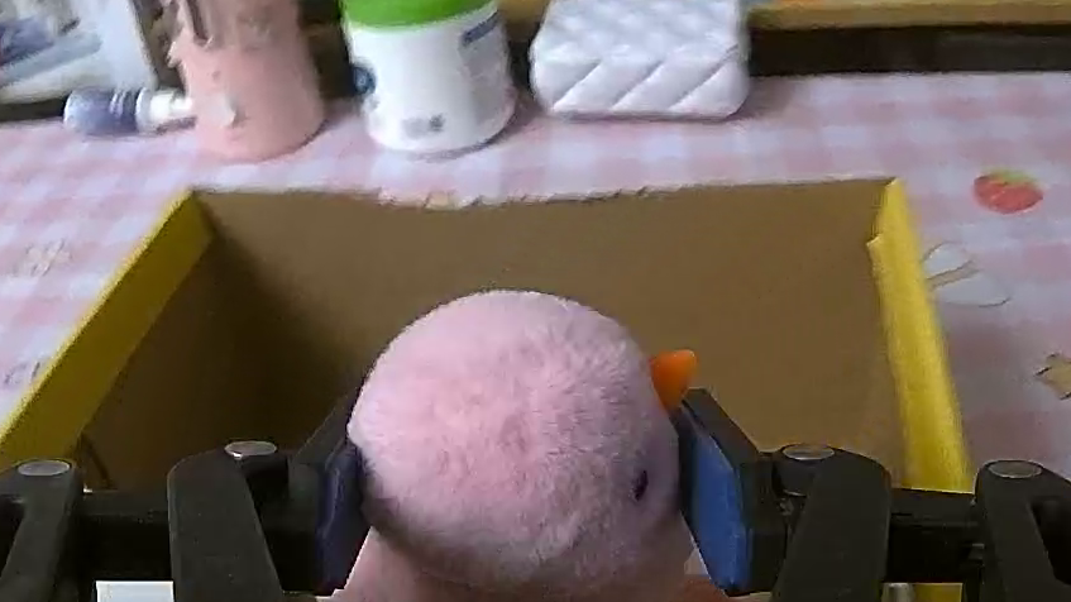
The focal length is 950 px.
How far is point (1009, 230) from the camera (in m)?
0.431
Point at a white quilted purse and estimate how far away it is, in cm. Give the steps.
Position in the image: (639, 55)
Edges: (532, 44), (749, 44)
Size in pixels = 749 − 532 = 217 px
True size ≈ 12.6 cm
Distance = focal length × true size ÷ size in pixels = 950 × 12.6 ÷ 217 = 55.2 cm
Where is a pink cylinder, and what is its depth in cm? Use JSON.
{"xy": [234, 20], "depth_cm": 54.8}
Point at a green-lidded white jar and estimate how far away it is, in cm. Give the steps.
Position in the image: (433, 55)
Edges: (355, 69), (506, 39)
Size in pixels = √((506 − 355)² + (69 − 39)²) = 154 px
True size ≈ 9.0 cm
Distance = focal length × true size ÷ size in pixels = 950 × 9.0 ÷ 154 = 55.5 cm
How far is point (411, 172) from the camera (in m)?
0.556
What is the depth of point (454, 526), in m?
0.107
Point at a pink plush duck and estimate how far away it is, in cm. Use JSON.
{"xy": [519, 455], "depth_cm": 10.8}
